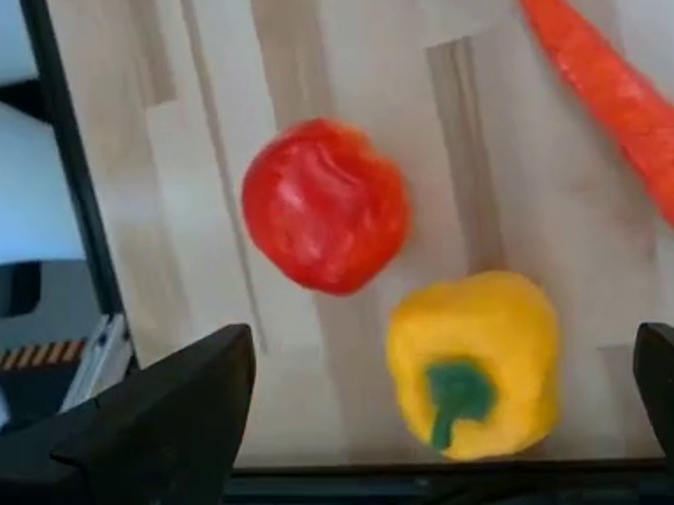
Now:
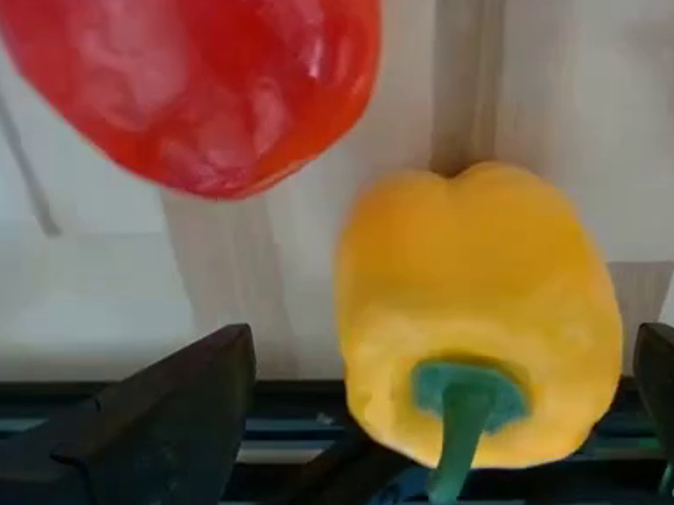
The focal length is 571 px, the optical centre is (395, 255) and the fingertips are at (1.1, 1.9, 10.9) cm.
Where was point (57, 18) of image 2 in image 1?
[266, 211]
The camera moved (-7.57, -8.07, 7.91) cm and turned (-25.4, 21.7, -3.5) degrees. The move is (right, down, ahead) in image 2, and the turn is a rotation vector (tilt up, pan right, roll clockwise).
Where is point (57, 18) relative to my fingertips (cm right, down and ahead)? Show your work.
In image 1: (266, 211)
Lens distortion: small
With the camera's turn undone = (266, 211) rotated by (25.4, -21.7, 3.5) degrees = (-36, -137)
Shift in y = -137 - 18 = -155 px
Pixels from centre = -137 - 255 = -392 px
Depth = (focal length * move down - pixels from centre * move ahead) / shift = (571 * (-8.07) - (-392) * 7.91) / (-155) = (-4607.97 - (-3100.72)) / (-155) = -1507.25 / (-155) = 9.7 cm
Right of the camera = (x - centre x) * depth / focal length = (57 - 395) * 9.7 / 571 = -5.7 cm
Down from the camera = (y - centre y) * depth / focal length = (18 - 255) * 9.7 / 571 = -4.0 cm
From the fingertips = (right, down, depth) - fingertips = (-5.7, -4.0, 9.7) - (1.1, 1.9, 10.9) = (-6.8, -5.9, -1.2) cm
Would the fingertips close on that exact spot? no
